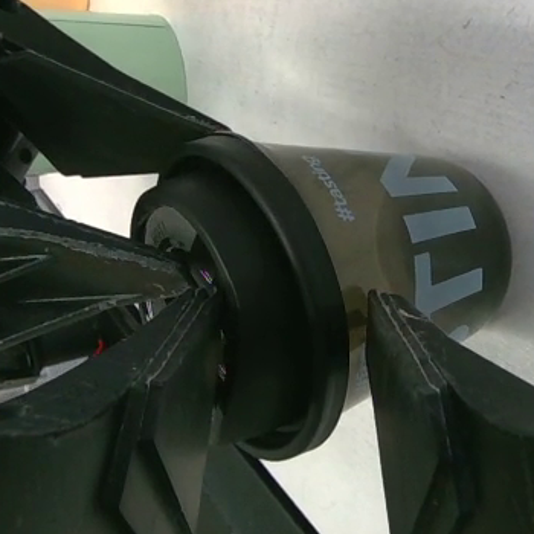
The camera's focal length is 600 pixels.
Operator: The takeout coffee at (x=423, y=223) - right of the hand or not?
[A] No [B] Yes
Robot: B
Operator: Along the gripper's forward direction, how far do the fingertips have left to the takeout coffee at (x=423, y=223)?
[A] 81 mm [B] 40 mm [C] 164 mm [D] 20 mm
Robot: D
